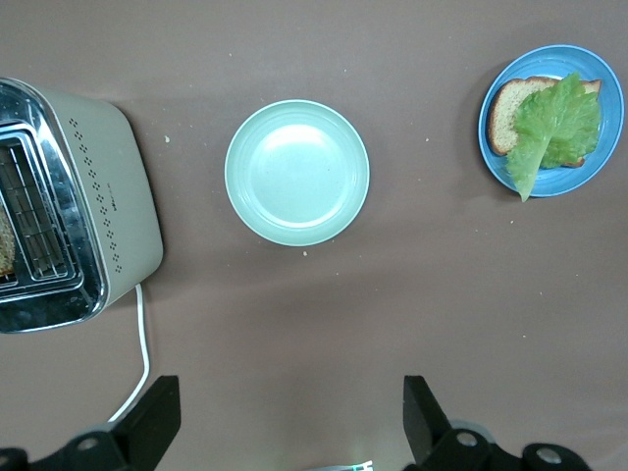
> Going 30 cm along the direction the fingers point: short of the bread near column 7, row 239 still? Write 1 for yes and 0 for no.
0
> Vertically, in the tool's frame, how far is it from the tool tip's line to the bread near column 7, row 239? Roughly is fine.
Up by 4 cm
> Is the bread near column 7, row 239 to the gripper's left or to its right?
Left
